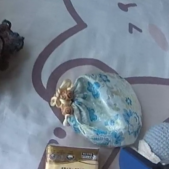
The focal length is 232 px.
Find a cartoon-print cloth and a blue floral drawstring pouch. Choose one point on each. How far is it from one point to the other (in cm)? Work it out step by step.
Cartoon-print cloth: at (20, 18), depth ≈ 31.8 cm
Blue floral drawstring pouch: at (103, 110), depth ≈ 23.9 cm
Offset in the image plane ≈ 16.0 cm
Depth offset = 31.8 − 23.9 = 7.9 cm
Straight-line distance = √(offset in the image plane² + depth offset²) = √(16.0² + 7.9²) = 17.8 cm
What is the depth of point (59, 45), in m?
0.30
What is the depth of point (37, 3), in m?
0.33
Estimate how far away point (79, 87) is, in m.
0.25
